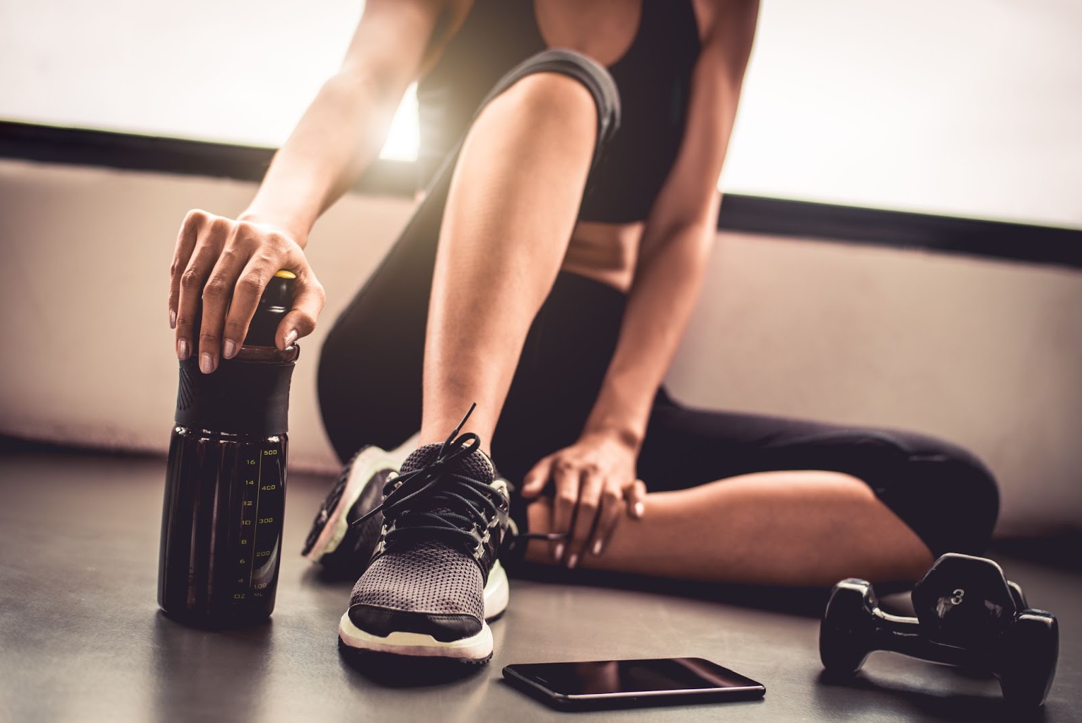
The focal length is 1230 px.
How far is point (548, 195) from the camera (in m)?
0.90
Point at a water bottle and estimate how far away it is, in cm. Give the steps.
Pixel: (230, 478)
Edges: (203, 625), (281, 271)
Apparent size = √((281 - 203)² + (625 - 271)²) = 362 px
True size ≈ 21.4 cm
Distance = focal length · true size / apparent size = 1230 · 21.4 / 362 = 72.7 cm
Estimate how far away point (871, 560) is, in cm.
100.2
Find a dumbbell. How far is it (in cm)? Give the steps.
Pixel: (949, 627)
Edges: (824, 614), (1057, 640)
Apparent size = √((1057 - 824)² + (640 - 614)²) = 234 px
True size ≈ 14.5 cm
Distance = focal length · true size / apparent size = 1230 · 14.5 / 234 = 76.2 cm
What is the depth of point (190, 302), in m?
0.70
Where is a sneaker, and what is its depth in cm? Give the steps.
Pixel: (434, 558)
Edges: (408, 654), (471, 407)
Apparent size = √((471 - 408)² + (654 - 407)²) = 255 px
True size ≈ 16.0 cm
Distance = focal length · true size / apparent size = 1230 · 16.0 / 255 = 77.2 cm
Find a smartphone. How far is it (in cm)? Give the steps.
Pixel: (631, 682)
Edges: (508, 682), (765, 688)
Apparent size = √((765 - 508)² + (688 - 682)²) = 257 px
True size ≈ 15.2 cm
Distance = focal length · true size / apparent size = 1230 · 15.2 / 257 = 72.7 cm
